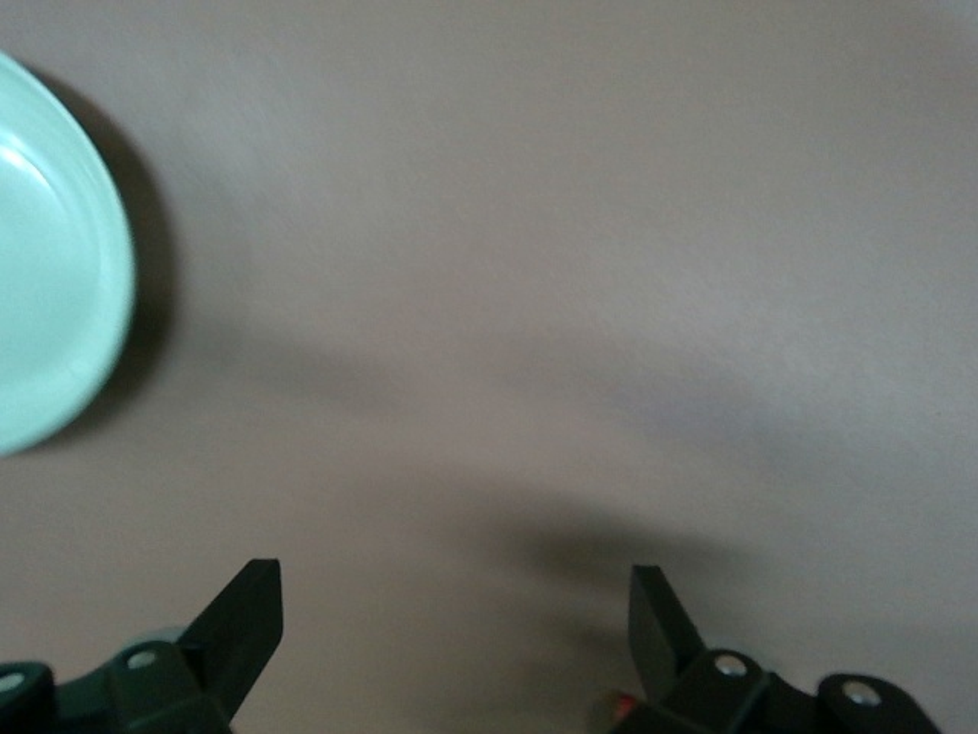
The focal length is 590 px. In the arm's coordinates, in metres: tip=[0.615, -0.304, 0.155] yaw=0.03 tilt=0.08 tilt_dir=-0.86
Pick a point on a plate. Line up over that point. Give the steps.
Plate: at (46, 276)
Where the gripper would land: (459, 447)
Offset right in the image: about -0.200 m
Offset up in the image: about 0.096 m
Image right, in the arm's axes = (cos(yaw), sin(yaw)) = (cos(0.03), sin(0.03)) = (1.000, 0.030)
Image up, in the arm's axes = (-sin(yaw), cos(yaw)) = (-0.030, 1.000)
Move = offset right * image right + offset up * image up = -0.200 * (1.000, 0.030) + 0.096 * (-0.030, 1.000) = (-0.203, 0.090) m
Target = tip + move = (0.615, -0.304) + (-0.203, 0.090) = (0.412, -0.214) m
Distance to move = sqrt((-0.203)^2 + 0.090^2) = 0.222 m
Lined up already (within 0.02 m)? 0.222 >= 0.02, so no
